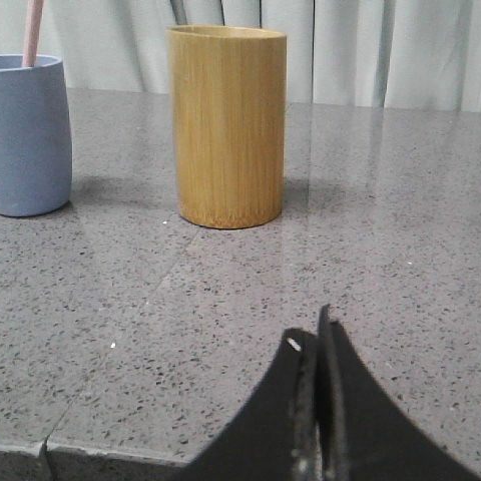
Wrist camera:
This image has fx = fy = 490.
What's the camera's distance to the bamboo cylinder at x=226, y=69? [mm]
308 mm
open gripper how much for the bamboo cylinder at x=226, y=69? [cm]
7.6 cm
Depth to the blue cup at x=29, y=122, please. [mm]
333 mm
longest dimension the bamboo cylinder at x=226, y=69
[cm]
14.8 cm
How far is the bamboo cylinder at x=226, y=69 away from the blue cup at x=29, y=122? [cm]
14.0 cm
